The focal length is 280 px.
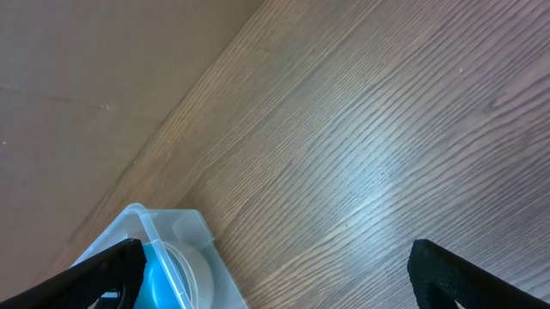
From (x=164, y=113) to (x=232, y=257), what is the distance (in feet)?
1.04

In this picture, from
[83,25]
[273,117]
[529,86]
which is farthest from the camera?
[273,117]

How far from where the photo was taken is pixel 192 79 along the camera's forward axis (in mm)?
546

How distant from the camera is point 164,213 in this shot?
1.580 feet

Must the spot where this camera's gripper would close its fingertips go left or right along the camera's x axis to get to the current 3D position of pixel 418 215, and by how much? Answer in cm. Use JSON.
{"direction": "right", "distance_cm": 19.0}

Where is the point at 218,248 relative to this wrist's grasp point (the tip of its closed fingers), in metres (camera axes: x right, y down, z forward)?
(-0.097, 0.137, 0.407)

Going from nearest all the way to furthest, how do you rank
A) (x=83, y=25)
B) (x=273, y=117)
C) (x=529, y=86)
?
(x=529, y=86) → (x=83, y=25) → (x=273, y=117)

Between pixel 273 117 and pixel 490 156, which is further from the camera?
pixel 273 117

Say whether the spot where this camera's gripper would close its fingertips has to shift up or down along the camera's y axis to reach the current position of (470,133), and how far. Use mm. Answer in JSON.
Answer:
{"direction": "up", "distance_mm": 59}

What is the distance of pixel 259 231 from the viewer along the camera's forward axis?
18.34 inches

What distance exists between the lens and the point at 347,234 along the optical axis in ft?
1.31

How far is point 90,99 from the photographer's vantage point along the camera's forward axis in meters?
0.45

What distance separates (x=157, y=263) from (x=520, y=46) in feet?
2.00

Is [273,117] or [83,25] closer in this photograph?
[83,25]

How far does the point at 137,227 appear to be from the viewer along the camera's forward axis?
1.515ft

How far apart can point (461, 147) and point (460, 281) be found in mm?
336

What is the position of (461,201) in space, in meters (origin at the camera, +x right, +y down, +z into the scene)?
(0.232, 0.059, 0.341)

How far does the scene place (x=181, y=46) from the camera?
474 mm

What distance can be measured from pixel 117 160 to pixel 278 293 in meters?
0.43

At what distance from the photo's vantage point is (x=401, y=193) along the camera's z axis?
0.37 m

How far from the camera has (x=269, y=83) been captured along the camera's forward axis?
478mm

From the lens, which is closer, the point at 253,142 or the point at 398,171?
the point at 398,171

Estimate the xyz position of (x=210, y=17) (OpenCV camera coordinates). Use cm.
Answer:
(-10.4, -22.7, 46.3)

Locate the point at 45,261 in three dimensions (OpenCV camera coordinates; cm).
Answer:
(-59.9, 28.6, 73.0)

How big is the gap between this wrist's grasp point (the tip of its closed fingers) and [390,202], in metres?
0.33

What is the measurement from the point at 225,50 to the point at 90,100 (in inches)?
9.72

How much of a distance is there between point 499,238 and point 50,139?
0.66 m
